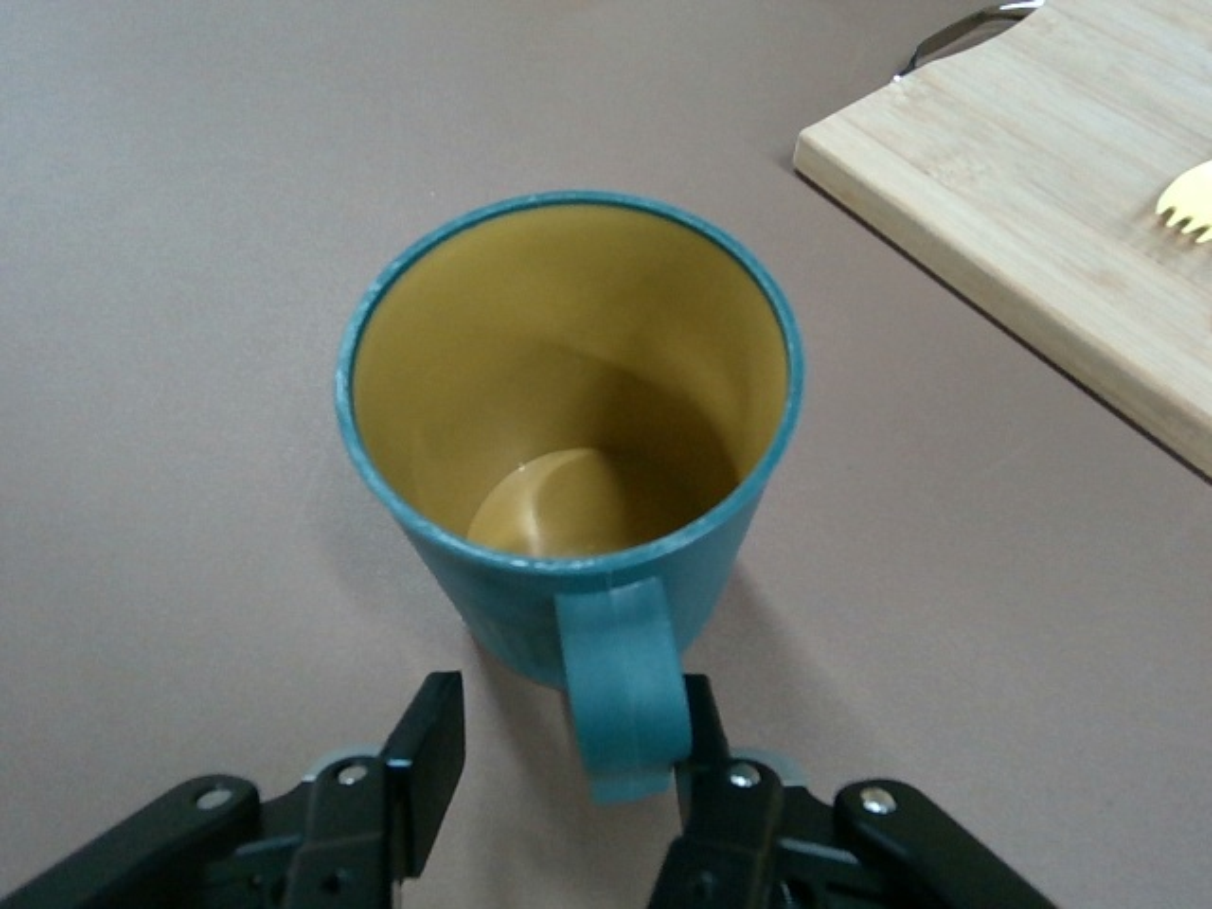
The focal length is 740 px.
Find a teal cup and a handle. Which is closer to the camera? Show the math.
Teal cup: at (570, 374), depth ≈ 19.5 cm
Handle: at (616, 633), depth ≈ 11.7 cm
Depths: 11.7 < 19.5
Closer: handle
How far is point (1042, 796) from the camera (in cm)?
18.0
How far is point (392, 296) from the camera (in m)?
0.141
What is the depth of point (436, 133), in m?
0.317
